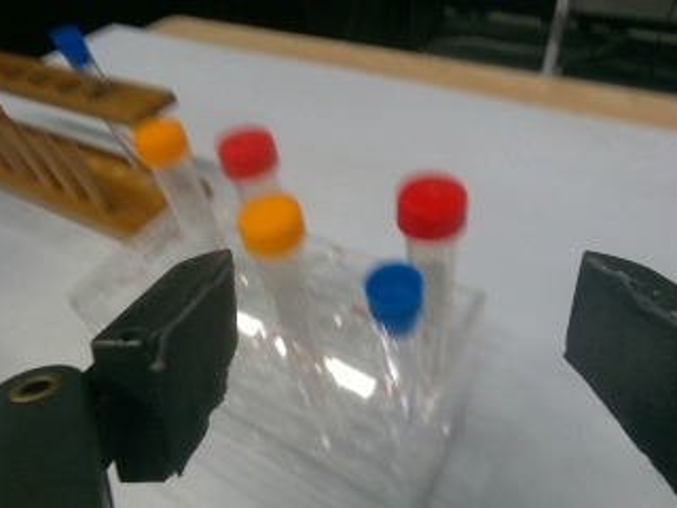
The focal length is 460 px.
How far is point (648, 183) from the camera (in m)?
0.318
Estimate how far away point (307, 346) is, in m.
0.170
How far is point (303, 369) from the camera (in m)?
0.164
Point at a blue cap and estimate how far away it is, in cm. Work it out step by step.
Pixel: (392, 284)
Endpoints: (393, 263), (393, 335)
Apparent size = 335 - 263 = 72 px
Real size ≈ 2.1 cm
Distance = focal length × real size / apparent size = 460 × 2.1 / 72 = 13.4 cm
